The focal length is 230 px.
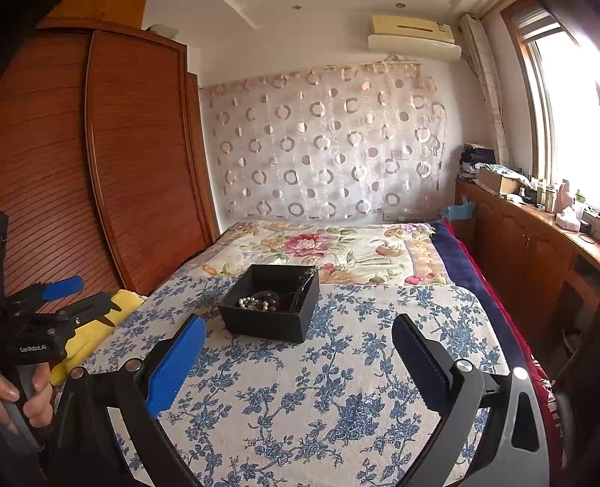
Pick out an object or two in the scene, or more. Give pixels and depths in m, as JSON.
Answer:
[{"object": "box", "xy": [268, 322], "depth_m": 0.307}, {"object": "pearls", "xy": [253, 302], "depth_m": 0.371}]

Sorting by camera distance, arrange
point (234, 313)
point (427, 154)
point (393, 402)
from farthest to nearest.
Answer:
point (427, 154) → point (234, 313) → point (393, 402)

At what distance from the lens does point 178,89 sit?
1.006 m

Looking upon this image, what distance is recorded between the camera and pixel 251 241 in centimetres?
139.1

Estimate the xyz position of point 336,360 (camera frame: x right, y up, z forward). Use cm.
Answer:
(5.0, -14.2, 27.8)

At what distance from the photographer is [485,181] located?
127.8cm

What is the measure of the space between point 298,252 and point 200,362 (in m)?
0.968

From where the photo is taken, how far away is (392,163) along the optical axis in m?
1.861

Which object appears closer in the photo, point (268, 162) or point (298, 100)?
point (298, 100)

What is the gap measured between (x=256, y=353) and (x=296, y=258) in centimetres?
87.6

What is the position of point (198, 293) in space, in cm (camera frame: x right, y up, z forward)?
(-21.7, -8.8, 46.0)

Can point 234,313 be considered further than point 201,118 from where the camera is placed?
No

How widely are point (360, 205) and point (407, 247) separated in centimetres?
106.2

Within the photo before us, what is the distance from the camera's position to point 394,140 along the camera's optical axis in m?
1.762

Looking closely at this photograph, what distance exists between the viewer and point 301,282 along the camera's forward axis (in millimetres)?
400

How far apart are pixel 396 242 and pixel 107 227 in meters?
1.423

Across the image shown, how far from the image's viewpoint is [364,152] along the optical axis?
188.7cm

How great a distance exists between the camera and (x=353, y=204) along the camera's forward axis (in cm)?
212.5
